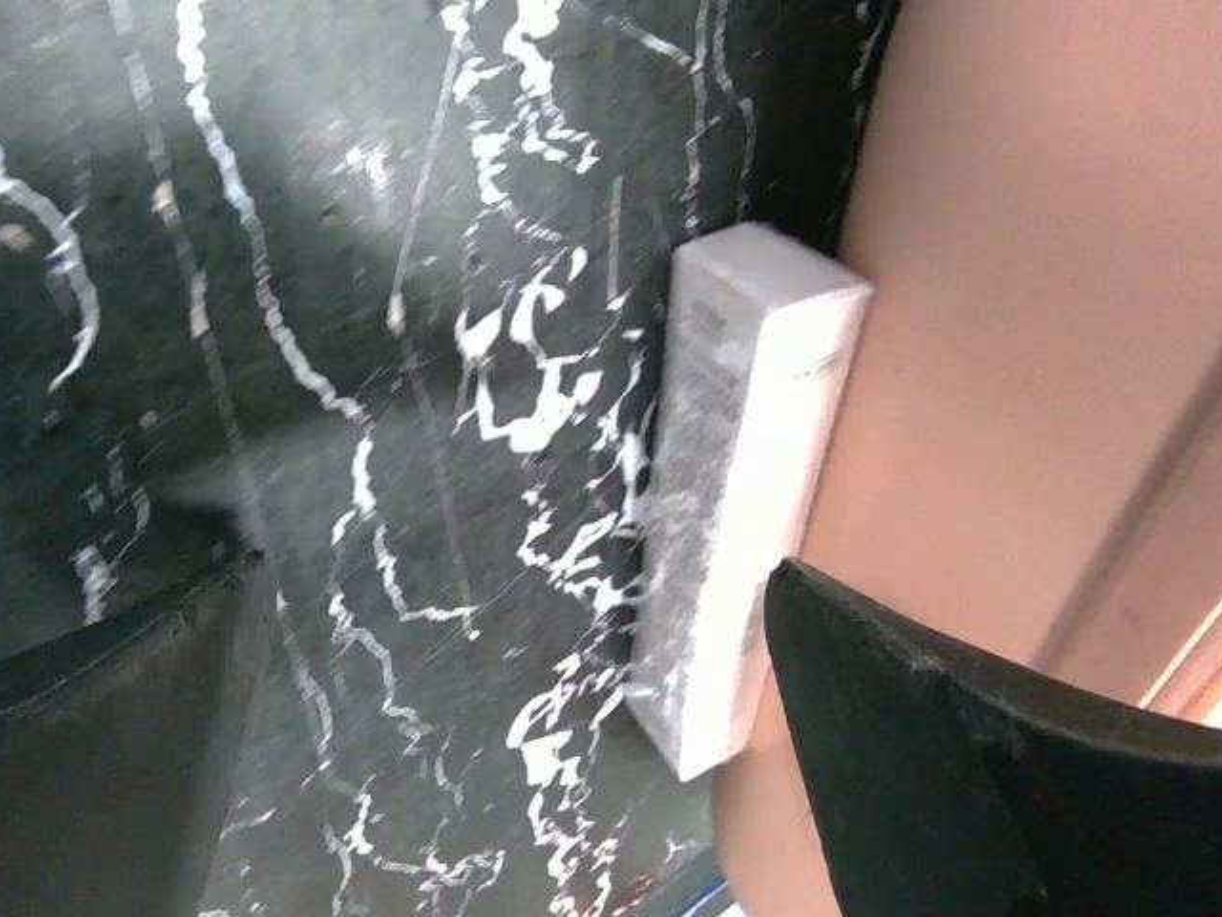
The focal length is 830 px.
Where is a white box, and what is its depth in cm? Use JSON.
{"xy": [766, 300], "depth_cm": 15.6}
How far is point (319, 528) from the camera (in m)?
0.16
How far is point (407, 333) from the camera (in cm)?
14.8
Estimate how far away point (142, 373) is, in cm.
12.4
